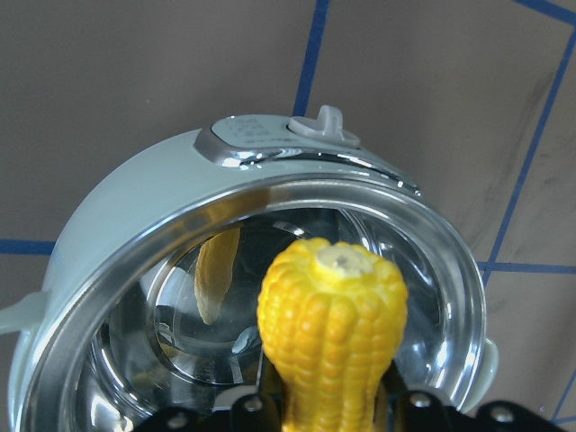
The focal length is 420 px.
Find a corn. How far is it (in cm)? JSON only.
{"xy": [333, 312], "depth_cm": 11.7}
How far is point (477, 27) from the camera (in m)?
0.33
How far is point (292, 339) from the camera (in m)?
0.12
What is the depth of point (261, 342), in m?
0.26
